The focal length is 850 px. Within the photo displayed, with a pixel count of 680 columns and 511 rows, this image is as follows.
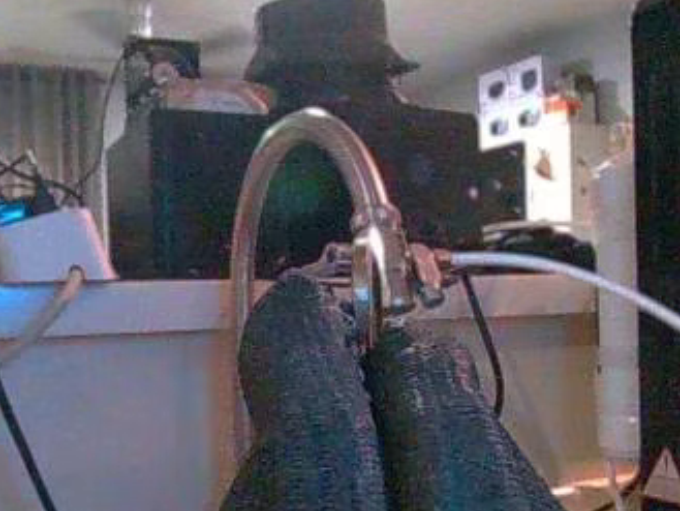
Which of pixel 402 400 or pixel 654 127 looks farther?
pixel 654 127

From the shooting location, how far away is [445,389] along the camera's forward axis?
0.269 ft

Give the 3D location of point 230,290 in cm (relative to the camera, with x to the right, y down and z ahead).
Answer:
(-7.5, 2.5, 56.5)

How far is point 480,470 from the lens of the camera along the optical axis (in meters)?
0.070

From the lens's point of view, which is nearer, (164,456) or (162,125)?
(164,456)

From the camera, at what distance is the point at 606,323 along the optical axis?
2.080 feet

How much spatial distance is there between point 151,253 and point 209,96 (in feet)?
0.452

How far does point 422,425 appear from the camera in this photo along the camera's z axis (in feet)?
0.251

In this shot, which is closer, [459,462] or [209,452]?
[459,462]

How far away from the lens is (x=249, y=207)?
1.663ft

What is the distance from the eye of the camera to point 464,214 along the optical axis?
72.7 centimetres

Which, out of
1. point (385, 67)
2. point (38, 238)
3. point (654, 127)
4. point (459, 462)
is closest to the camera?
point (459, 462)

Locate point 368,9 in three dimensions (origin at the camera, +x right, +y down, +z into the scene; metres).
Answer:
(0.025, -0.224, 0.777)

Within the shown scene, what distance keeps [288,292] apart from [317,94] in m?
0.649

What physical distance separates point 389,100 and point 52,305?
373 millimetres

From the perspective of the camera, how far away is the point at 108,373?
0.528 metres

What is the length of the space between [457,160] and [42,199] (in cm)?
36.9

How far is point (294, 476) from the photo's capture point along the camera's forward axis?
0.067 metres

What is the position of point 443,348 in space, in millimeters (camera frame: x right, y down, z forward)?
(11, 10, 92)

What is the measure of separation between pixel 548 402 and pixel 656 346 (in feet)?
0.493

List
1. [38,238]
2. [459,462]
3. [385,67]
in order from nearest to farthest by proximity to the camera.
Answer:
1. [459,462]
2. [38,238]
3. [385,67]

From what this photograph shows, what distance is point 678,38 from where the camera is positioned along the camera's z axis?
1.877ft
